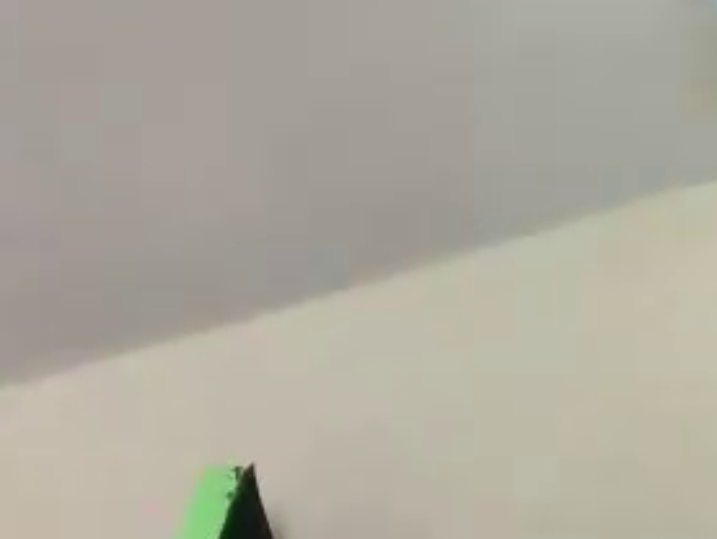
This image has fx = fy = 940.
Input: Tell me which of the tan lid at (x=467, y=338) and the point at (x=301, y=221) is more distant from the lens. Answer in a sentence.
Output: The farther one is the point at (x=301, y=221).
Input: Looking at this photo, what's the depth of the point at (x=301, y=151), in cm? Tell me briefly.
Output: Estimated at 32.2 cm.
Input: dist the point at (x=14, y=66) to the tan lid at (x=467, y=338), in cm? Tell me briefly.
Output: Estimated: 28.4 cm.
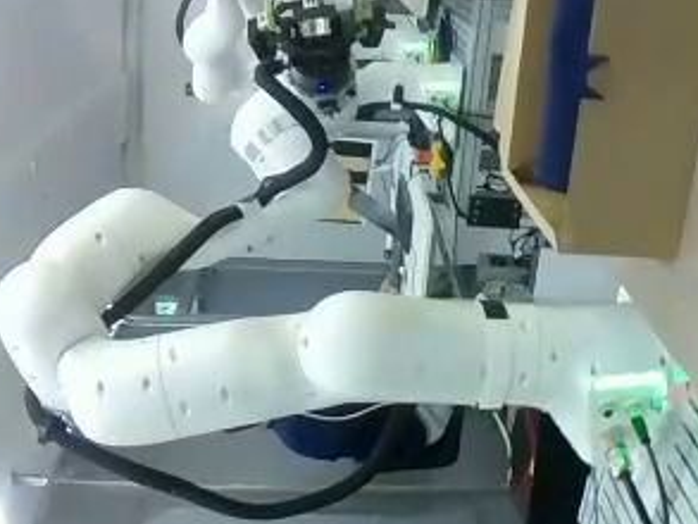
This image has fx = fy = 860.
Input: Tell me which of the box at (x=620, y=63) and the point at (x=315, y=179) is more distant from the lens. Answer in a sentence.
Output: The farther one is the point at (x=315, y=179).
Input: Looking at this photo, what's the depth of the point at (x=163, y=115), in cm? Tell me briefly.
Output: Estimated at 571.5 cm.
Input: dist the point at (x=163, y=115) to the box at (x=620, y=63), in cm? Tell me briefly.
Output: Estimated: 547.5 cm.
